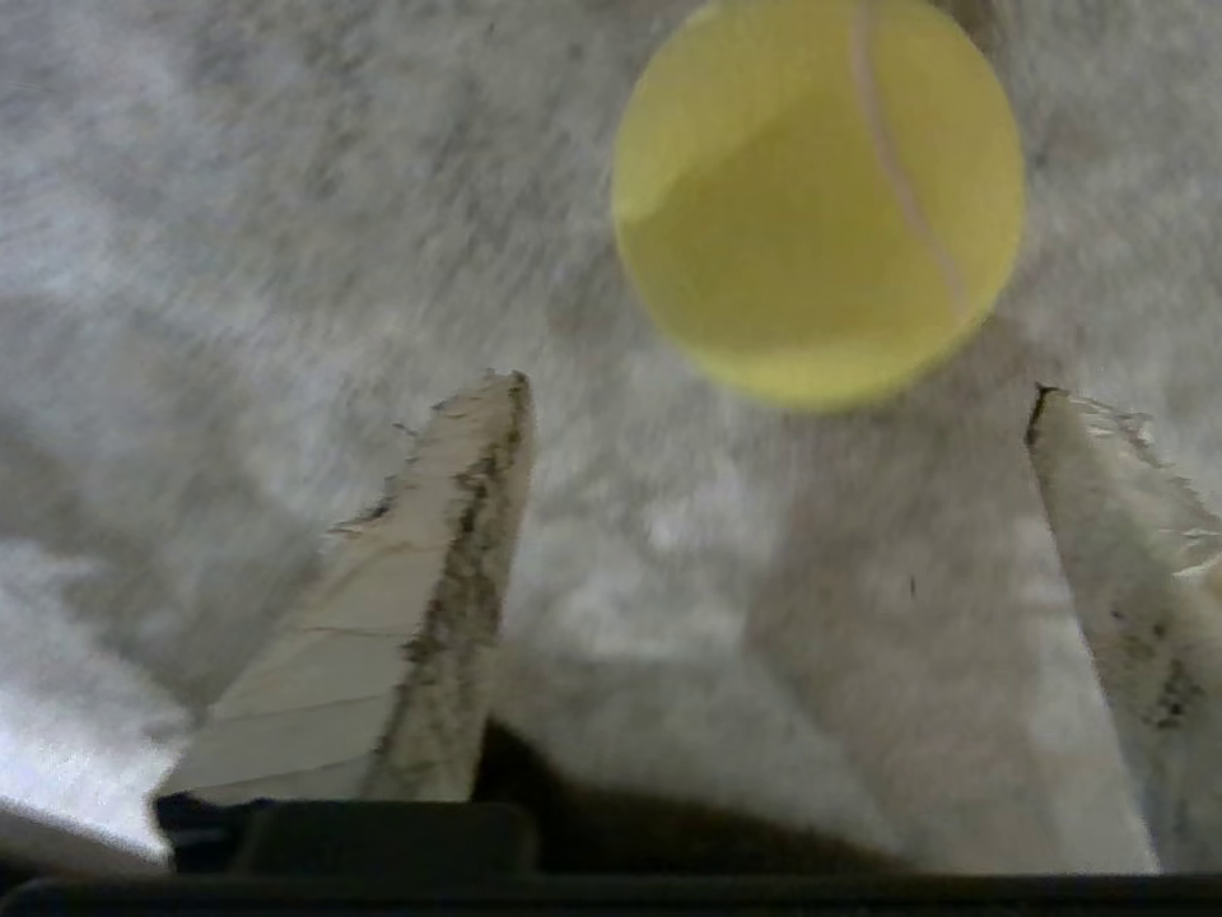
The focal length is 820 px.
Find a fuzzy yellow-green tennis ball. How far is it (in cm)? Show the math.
Pixel: (877, 227)
Endpoints: (612, 205), (1024, 205)
Span in pixels = 1024 - 612 = 412 px
True span ~ 6.4 cm
Depth = focal length * true span / span in pixels = 820 * 6.4 / 412 = 12.7 cm
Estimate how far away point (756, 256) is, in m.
0.132
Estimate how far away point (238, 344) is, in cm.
23.9
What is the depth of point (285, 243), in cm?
21.0
